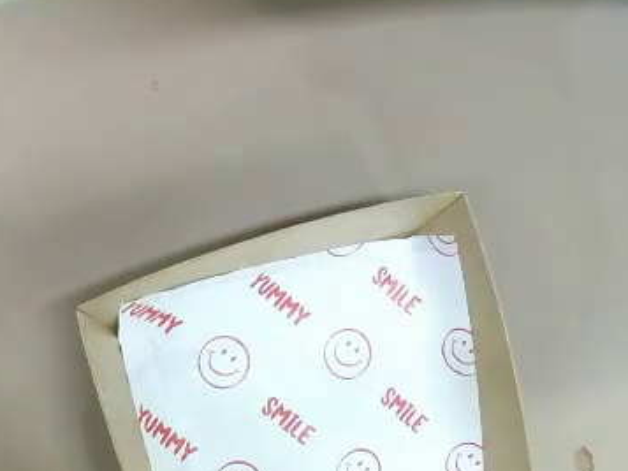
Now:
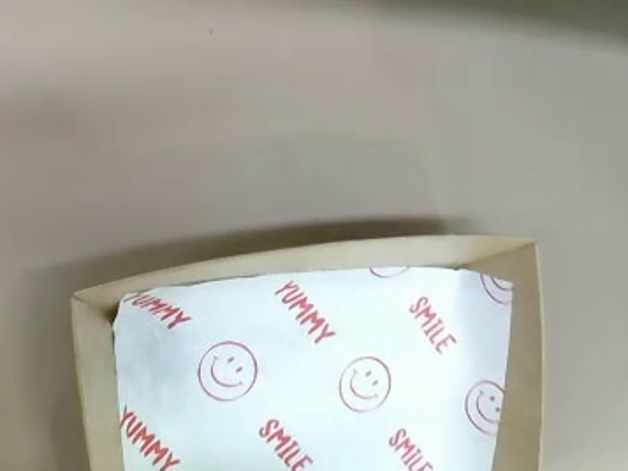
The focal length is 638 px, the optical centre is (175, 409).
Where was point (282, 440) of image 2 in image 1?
[284, 414]
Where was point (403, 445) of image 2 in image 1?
[395, 402]
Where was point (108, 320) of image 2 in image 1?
[112, 333]
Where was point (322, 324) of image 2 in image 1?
[298, 307]
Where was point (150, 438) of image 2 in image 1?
[167, 431]
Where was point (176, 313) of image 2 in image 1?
[170, 318]
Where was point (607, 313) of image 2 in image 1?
[567, 251]
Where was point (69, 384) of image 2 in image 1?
[91, 396]
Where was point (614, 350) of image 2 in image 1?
[582, 284]
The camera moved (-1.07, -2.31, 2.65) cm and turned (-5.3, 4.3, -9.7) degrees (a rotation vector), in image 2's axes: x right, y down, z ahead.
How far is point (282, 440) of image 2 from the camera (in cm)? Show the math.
Match in image 1: (284, 414)
Lens distortion: small
With the camera's turn undone = (284, 414) rotated by (5.3, -4.3, 9.7) degrees = (238, 370)
Shift in y = 370 - 440 = -70 px
Pixels from centre = 370 - 409 = -39 px
Depth = (focal length * move down - pixels from centre * move ahead) / shift = (638 * (-2.31) - (-39) * 2.65) / (-70) = (-1473.78 - (-103.35)) / (-70) = -1370.43 / (-70) = 19.6 cm
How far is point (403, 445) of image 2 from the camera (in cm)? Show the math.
Match in image 1: (395, 402)
Lens distortion: too large to triangulate
Depth by eye: about 20.2 cm
